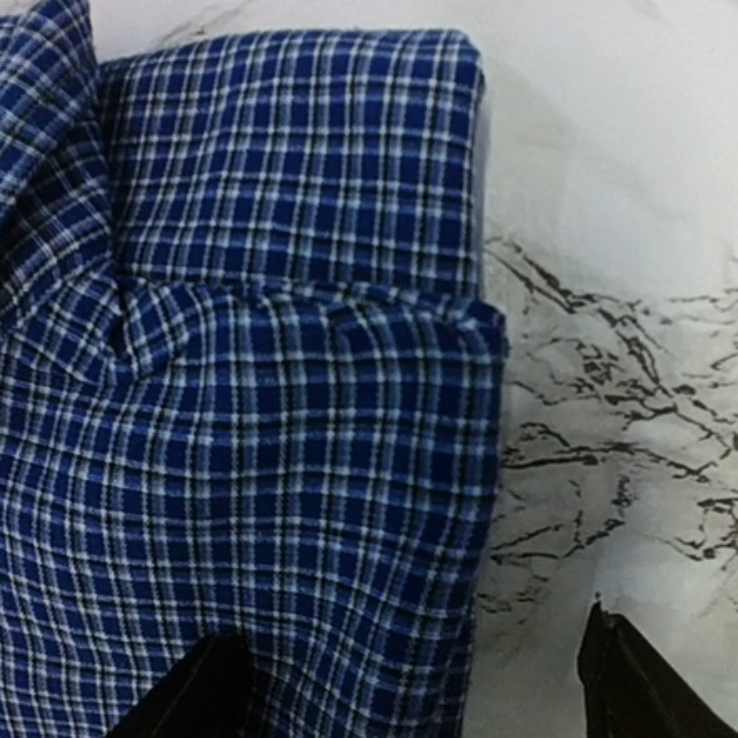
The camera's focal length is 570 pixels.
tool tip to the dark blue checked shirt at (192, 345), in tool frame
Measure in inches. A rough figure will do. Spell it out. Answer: One inch left; two inches up; one inch forward.
